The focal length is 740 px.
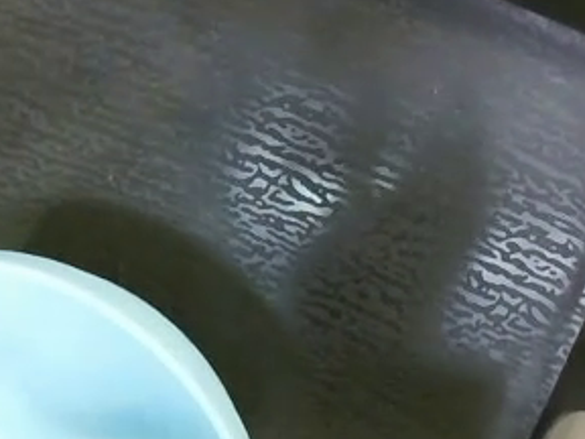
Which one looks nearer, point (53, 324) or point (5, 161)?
point (53, 324)

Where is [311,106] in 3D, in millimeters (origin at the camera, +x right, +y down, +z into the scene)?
(5, -26, 170)

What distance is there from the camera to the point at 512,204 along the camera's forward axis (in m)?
0.169

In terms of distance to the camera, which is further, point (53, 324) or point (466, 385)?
point (466, 385)

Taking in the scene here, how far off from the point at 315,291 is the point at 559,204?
0.205 ft

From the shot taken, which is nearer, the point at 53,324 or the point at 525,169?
the point at 53,324

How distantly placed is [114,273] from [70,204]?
2.1 cm

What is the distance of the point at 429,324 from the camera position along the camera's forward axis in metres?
0.175

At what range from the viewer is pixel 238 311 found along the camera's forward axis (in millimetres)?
179

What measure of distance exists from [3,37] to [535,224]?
138 mm

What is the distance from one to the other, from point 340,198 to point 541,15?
64 mm

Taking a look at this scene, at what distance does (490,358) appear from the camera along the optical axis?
17.5 cm

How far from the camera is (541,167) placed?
16.8 cm

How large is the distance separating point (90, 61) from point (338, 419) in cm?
10.8

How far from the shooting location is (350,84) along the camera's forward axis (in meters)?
0.169

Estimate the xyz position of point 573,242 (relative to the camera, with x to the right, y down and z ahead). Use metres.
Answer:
(0.068, 0.004, 0.169)

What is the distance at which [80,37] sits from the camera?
0.171 meters

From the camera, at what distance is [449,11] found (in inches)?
6.46

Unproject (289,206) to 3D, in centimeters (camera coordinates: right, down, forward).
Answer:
(-0.1, -0.3, 17.4)

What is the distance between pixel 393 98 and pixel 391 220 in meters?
0.028

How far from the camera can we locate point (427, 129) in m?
0.169
